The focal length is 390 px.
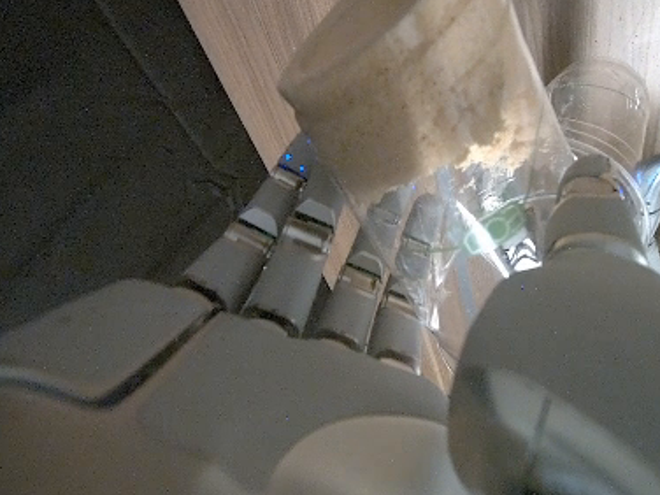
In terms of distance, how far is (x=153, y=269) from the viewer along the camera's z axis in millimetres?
467

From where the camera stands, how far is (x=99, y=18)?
421 millimetres

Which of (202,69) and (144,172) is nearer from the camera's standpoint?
(144,172)

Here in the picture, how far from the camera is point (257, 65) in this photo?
49.7 cm

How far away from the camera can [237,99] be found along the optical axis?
0.550m

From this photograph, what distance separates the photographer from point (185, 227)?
49.7 centimetres

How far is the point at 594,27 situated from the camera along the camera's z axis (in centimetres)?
30.4

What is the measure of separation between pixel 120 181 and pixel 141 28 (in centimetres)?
15.6

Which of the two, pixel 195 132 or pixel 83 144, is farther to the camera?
pixel 195 132

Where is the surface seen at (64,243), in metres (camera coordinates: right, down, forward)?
(-0.242, -0.003, 0.399)

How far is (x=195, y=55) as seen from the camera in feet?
1.661

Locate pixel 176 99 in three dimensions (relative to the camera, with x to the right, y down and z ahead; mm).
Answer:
(-175, -160, 485)

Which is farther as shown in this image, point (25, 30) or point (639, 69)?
point (25, 30)

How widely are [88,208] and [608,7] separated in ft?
1.624

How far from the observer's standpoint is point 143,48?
454mm

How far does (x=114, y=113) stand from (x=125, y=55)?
6.0cm

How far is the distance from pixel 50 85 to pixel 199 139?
5.95 inches

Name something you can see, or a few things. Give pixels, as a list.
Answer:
- pale sugar (401, 76)
